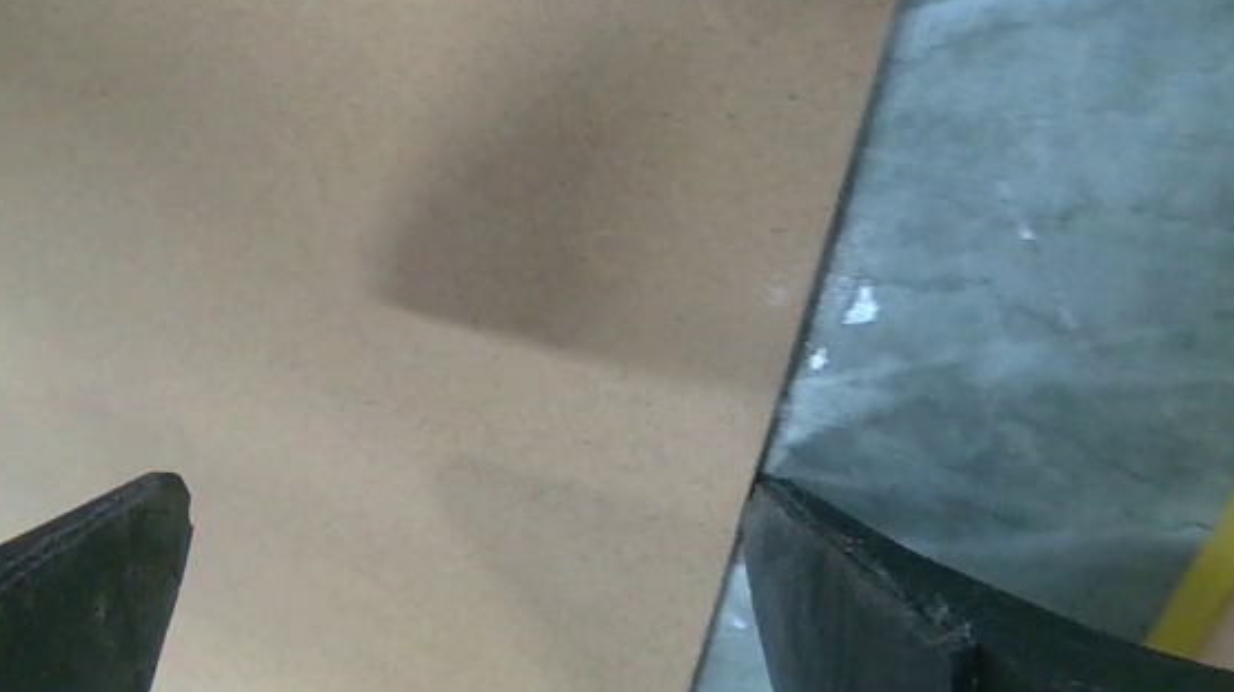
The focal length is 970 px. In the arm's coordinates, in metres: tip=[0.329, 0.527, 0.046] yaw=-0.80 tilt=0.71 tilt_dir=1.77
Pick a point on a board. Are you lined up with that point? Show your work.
Board: at (325, 145)
Going straight down, the gripper lands at: (561, 418)
Offset right in the image: about -0.049 m
Offset up in the image: about 0.041 m
Image right, in the arm's axes = (cos(yaw), sin(yaw)) = (cos(-0.80), sin(-0.80)) = (0.697, -0.717)
Image up, in the arm's axes = (-sin(yaw), cos(yaw)) = (0.717, 0.697)
Move = offset right * image right + offset up * image up = -0.049 * (0.697, -0.717) + 0.041 * (0.717, 0.697) = (-0.005, 0.064) m
Goal = tip + move = (0.329, 0.527) + (-0.005, 0.064) = (0.324, 0.591) m
Distance to move = sqrt((-0.005)^2 + 0.064^2) = 0.064 m
Lined up (within 0.02 m)? 0.064 >= 0.02, so no
